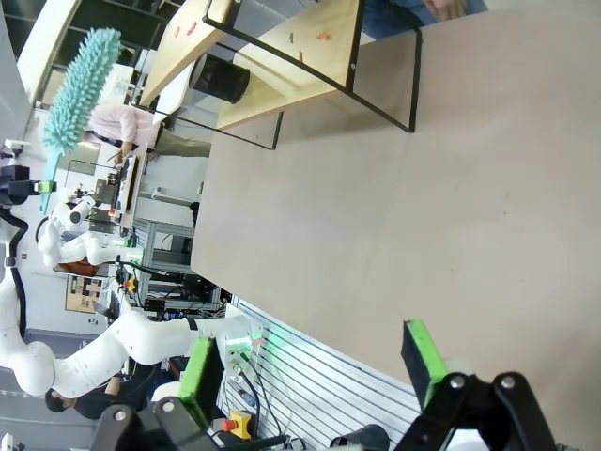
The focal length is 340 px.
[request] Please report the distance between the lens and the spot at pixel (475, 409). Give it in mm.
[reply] The distance from the camera to the spot at pixel (475, 409) is 84 millimetres.
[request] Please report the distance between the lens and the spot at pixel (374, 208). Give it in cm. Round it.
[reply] Seen from the camera, the spot at pixel (374, 208) lies at a depth of 55 centimetres.
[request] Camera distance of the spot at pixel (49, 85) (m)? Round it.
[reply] Relative to the camera, the spot at pixel (49, 85) sits at a depth of 3.81 metres.
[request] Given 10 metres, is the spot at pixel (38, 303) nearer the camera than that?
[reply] yes
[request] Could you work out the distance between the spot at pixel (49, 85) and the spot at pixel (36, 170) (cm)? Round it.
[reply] The actual distance between the spot at pixel (49, 85) and the spot at pixel (36, 170) is close to 138 centimetres.
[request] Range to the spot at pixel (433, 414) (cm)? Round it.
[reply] The z-distance from the camera to the spot at pixel (433, 414) is 8 centimetres.
